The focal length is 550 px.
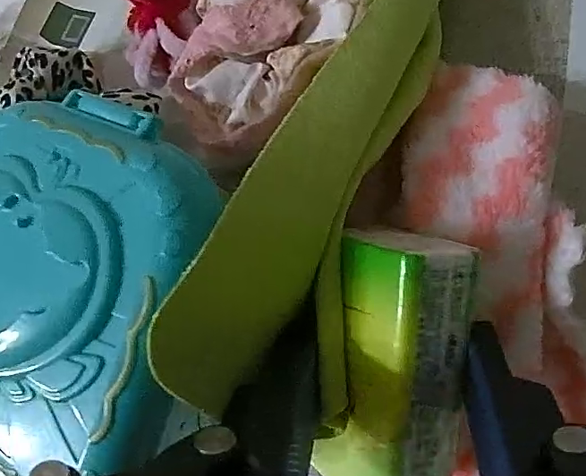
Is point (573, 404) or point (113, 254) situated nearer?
point (113, 254)

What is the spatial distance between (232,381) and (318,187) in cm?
4.1

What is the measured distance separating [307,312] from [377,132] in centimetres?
4.5

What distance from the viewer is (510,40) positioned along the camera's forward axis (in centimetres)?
17.1

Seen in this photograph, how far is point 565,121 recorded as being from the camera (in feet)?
0.525

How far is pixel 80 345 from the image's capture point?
0.096 meters

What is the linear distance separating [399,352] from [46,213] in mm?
74

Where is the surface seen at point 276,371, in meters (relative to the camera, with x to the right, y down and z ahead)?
(-0.003, 0.025, 0.099)

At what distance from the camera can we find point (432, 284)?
10.1 centimetres

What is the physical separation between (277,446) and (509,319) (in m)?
0.068

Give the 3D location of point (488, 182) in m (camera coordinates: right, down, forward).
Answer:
(0.048, -0.013, 0.128)

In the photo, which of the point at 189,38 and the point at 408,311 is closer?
the point at 408,311

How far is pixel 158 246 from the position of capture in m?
0.096

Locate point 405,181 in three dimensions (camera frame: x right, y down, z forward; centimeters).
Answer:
(2.8, -1.4, 13.6)

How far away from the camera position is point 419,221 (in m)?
0.130

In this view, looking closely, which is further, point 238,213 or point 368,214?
point 368,214

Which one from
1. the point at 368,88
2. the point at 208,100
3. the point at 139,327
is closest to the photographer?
the point at 139,327

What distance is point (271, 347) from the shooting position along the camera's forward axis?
0.103m

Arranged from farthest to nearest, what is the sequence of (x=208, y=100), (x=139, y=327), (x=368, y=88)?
(x=208, y=100)
(x=368, y=88)
(x=139, y=327)

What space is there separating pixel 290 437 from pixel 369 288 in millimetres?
34

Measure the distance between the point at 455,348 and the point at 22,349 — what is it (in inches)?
3.42

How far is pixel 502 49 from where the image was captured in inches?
6.76

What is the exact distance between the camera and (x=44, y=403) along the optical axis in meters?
0.097
